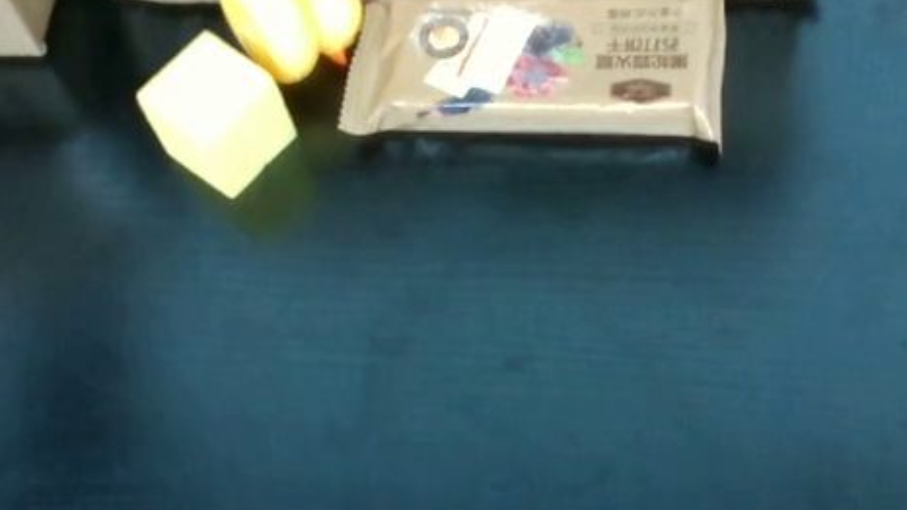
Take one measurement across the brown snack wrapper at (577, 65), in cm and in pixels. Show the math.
Actual size ≈ 13.3 cm
Edges: (354, 61), (722, 69)
Size in the image = √((722 − 354)² + (69 − 61)²) = 368 px
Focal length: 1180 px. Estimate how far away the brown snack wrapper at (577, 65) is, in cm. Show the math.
Depth = focal length × actual size ÷ size in the image = 1180 × 13.3 ÷ 368 = 42.6 cm
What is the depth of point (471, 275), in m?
0.41
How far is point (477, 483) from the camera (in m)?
0.37
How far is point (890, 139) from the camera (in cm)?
41.9
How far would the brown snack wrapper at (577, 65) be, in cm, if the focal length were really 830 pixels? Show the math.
Depth = focal length × actual size ÷ size in the image = 830 × 13.3 ÷ 368 = 30.0 cm
